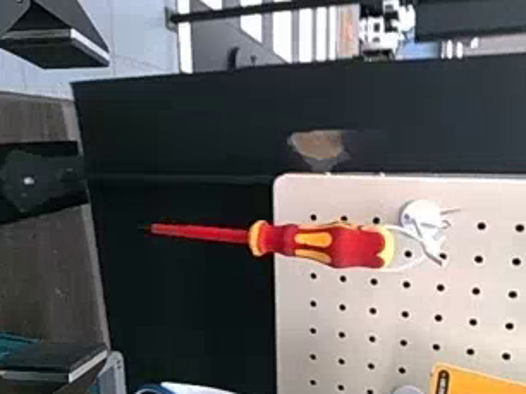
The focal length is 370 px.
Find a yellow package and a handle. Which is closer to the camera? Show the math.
Yellow package: at (466, 391), depth ≈ 27.9 cm
Handle: at (346, 245), depth ≈ 24.7 cm
Comparison: 24.7 < 27.9
Closer: handle
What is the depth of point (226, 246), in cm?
42.9
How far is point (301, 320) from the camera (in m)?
0.374
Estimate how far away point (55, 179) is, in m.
0.420
